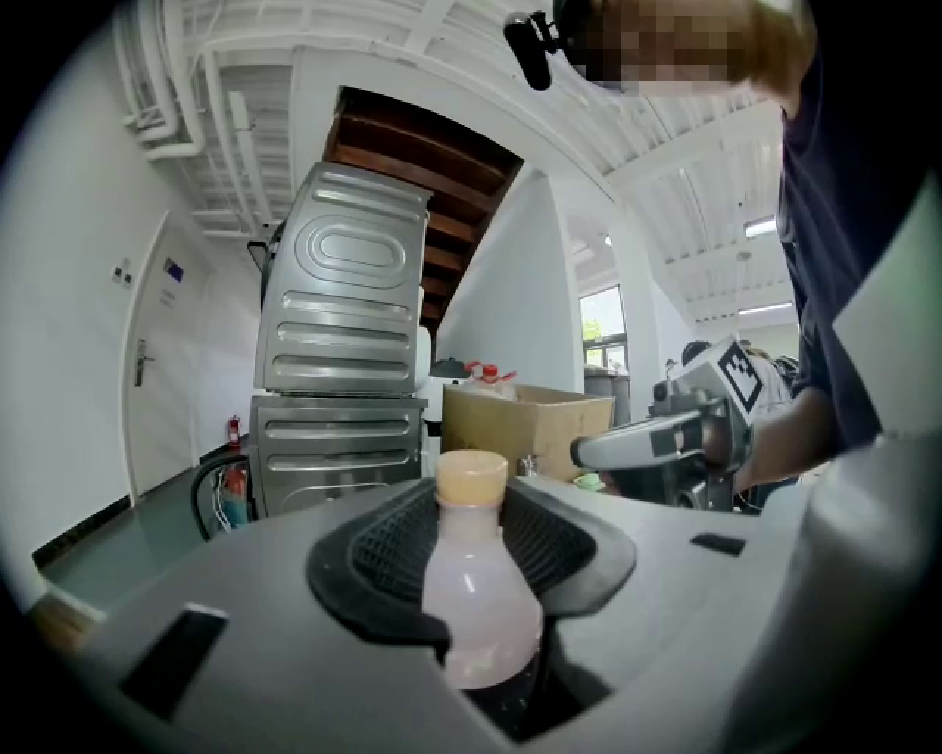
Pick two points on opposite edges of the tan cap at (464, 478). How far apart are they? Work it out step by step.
Real size ≈ 3.1 cm
Edges: (436, 478), (507, 478)
Size in the image = 507 - 436 = 71 px
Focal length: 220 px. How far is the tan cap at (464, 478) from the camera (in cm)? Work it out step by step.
Depth = focal length · real size / size in the image = 220 · 3.1 / 71 = 9.6 cm
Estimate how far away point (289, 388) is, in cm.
50.9
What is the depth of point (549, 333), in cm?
124.2
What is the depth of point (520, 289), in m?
1.463
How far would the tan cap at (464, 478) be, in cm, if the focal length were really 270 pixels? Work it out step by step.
Depth = focal length · real size / size in the image = 270 · 3.1 / 71 = 11.8 cm
